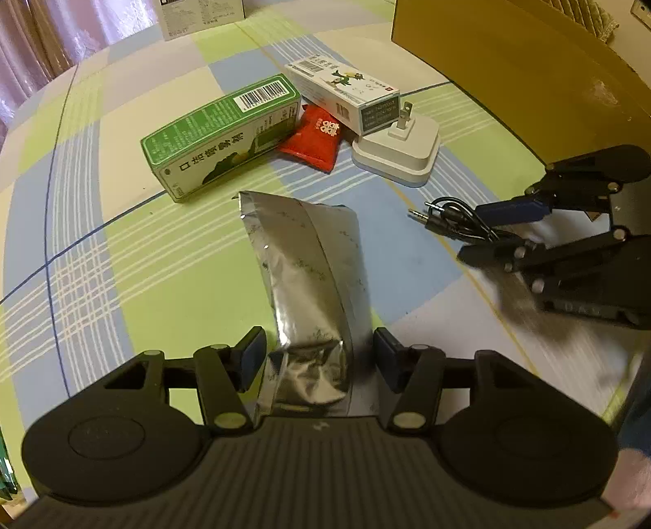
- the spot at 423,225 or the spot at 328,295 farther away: spot at 423,225
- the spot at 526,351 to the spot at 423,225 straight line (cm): 11.6
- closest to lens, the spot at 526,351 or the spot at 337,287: spot at 337,287
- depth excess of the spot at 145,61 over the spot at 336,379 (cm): 19.6
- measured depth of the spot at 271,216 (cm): 13.3
